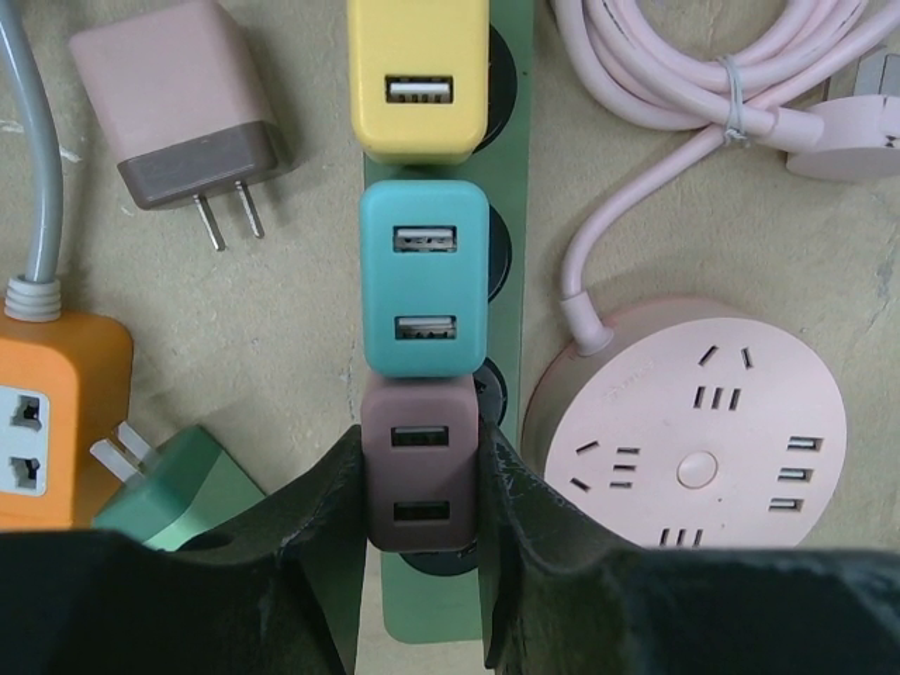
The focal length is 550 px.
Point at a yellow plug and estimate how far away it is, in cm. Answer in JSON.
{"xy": [419, 71], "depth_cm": 9.7}
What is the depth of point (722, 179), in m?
0.19
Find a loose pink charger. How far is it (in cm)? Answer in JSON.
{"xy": [183, 99], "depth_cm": 13.9}
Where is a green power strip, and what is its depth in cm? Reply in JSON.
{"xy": [509, 288], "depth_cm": 16.0}
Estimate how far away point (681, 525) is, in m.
0.19
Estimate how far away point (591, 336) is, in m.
0.18
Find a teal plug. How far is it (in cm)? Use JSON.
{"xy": [419, 281], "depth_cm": 10.8}
